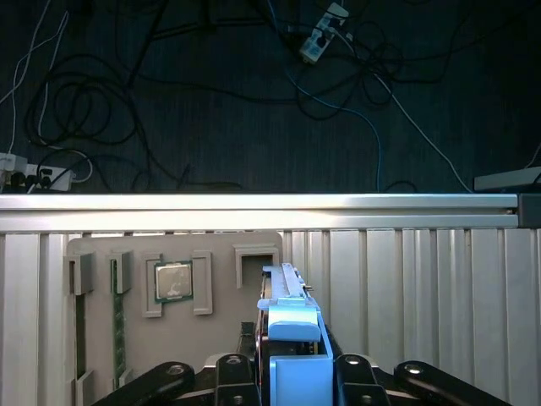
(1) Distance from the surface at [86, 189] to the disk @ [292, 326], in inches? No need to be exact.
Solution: 46 in
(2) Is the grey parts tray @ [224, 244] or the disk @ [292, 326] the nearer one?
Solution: the disk
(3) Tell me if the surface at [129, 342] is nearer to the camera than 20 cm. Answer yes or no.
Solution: no
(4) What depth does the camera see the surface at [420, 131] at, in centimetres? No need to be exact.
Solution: 122 cm
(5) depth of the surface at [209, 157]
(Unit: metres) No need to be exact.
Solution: 1.15 m
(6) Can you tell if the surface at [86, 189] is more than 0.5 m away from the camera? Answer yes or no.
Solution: yes
